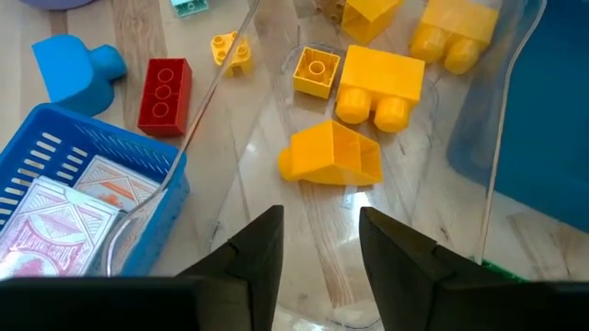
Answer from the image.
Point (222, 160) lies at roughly 25.2 centimeters from the camera.
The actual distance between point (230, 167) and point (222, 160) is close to 1.0 centimeters.
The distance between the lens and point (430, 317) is 6.1 centimeters.
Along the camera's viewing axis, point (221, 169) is 24.9 centimeters out.
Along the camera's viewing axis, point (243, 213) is 23.8 centimeters out.
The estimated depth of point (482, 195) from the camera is 24.4 centimeters.
